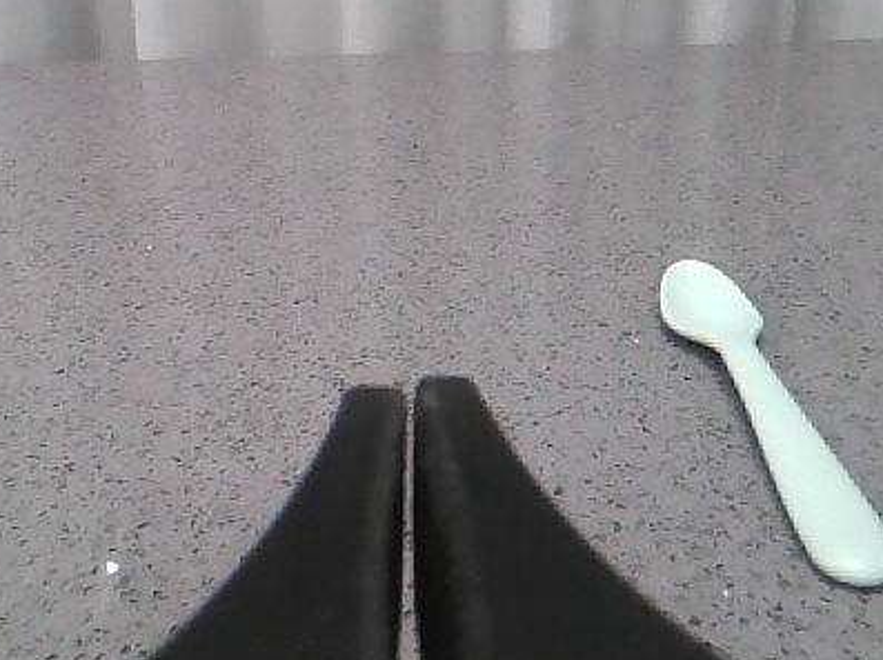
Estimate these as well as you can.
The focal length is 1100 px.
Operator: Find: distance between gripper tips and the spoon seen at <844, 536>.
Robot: 199 millimeters.
